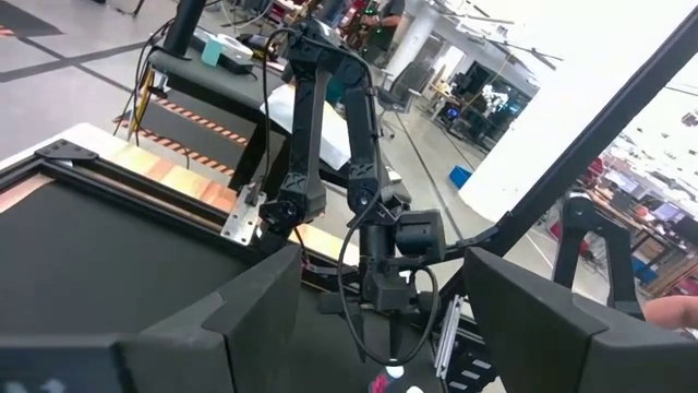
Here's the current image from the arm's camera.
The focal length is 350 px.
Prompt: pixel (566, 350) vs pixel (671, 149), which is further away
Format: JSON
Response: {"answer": "pixel (671, 149)"}

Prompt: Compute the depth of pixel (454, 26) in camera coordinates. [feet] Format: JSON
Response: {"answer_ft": 16.0}

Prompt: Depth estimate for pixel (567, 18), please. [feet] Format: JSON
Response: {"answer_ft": 14.2}

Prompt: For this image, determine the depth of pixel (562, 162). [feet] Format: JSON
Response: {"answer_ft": 1.8}

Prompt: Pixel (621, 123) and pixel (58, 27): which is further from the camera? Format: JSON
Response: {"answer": "pixel (58, 27)"}

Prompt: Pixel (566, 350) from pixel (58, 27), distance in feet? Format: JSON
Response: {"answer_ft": 12.1}

